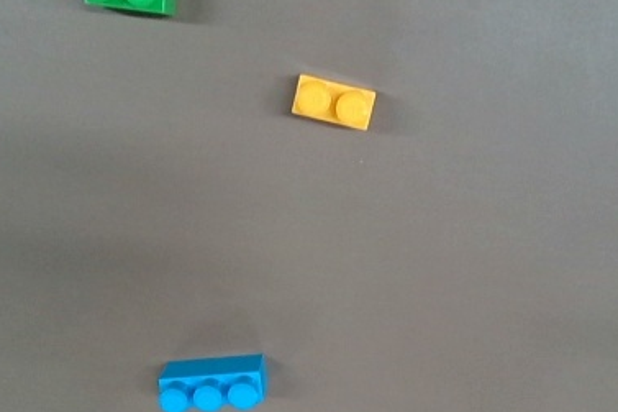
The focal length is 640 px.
Is there more horizontal room between the block seen at (207, 384) and the left edge of the photo than between it and the right edge?
Answer:
no
With the camera turning leftward, would whatever is at the centre of the current view leave the shot later or earlier than the block seen at (207, 384)?
Answer:
earlier
